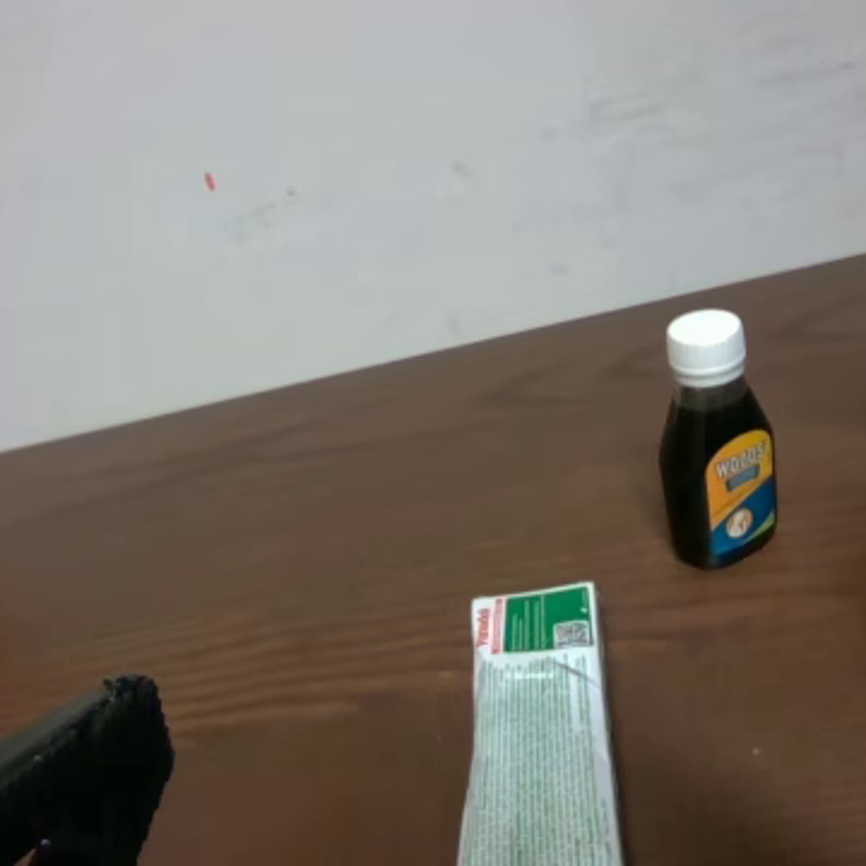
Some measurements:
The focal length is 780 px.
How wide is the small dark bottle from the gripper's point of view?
About 1.7 inches.
